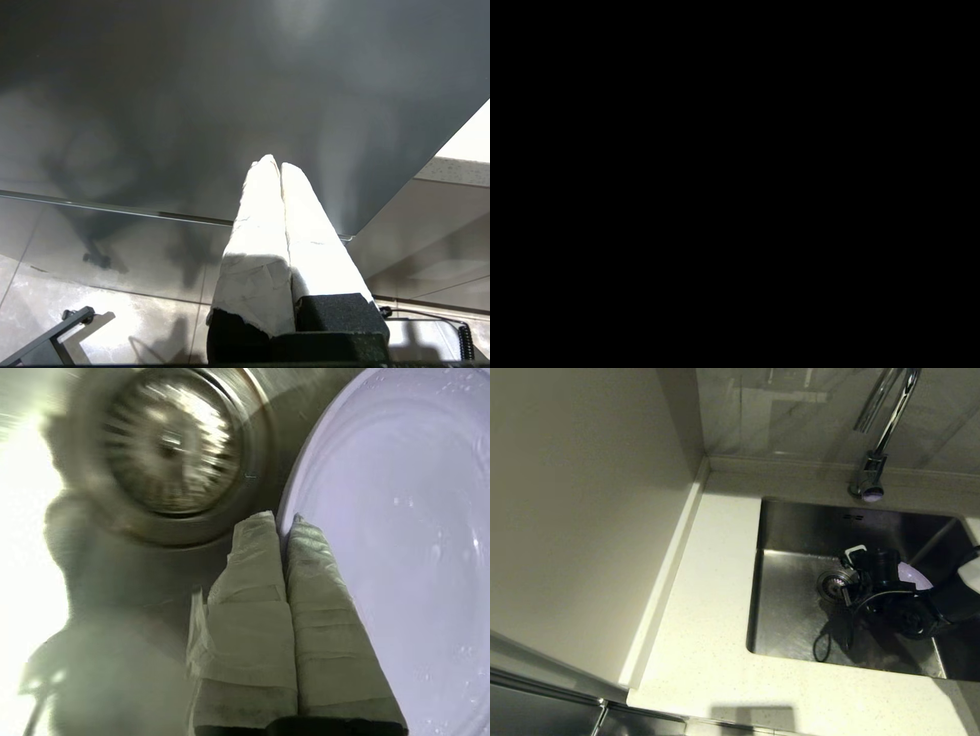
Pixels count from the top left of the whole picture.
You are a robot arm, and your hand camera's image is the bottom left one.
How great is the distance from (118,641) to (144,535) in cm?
6.3

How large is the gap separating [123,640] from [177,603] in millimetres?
35

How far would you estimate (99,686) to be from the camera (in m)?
0.211

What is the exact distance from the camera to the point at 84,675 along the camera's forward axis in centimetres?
20.7

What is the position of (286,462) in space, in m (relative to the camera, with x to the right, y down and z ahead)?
(0.027, -0.060, 0.261)

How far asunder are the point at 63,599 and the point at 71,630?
0.017 m

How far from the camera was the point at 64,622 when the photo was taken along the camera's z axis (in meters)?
0.203

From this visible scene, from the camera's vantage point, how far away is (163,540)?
0.228 m

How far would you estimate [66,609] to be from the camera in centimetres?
20.3

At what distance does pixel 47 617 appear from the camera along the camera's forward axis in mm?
200

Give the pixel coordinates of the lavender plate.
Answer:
[456,546]

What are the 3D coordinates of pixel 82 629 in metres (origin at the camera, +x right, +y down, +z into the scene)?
(-0.086, 0.041, 0.205)

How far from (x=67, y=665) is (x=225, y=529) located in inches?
4.54

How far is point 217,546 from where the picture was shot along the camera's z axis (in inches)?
9.40

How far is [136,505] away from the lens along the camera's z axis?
0.764 ft
